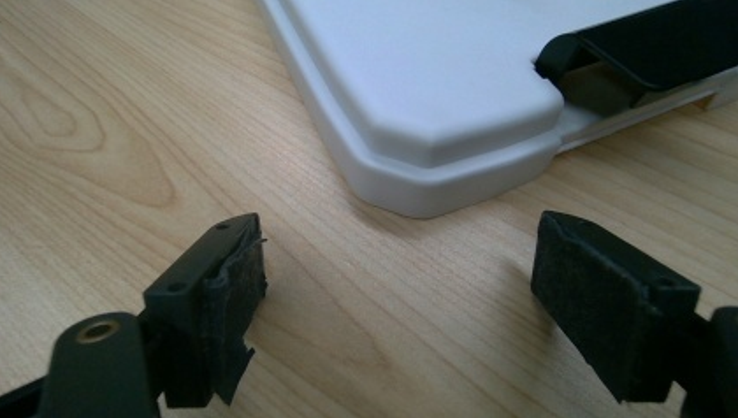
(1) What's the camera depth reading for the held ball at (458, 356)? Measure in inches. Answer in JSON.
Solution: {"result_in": null}
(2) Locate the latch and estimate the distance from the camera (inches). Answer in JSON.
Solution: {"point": [643, 51], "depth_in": 3.7}
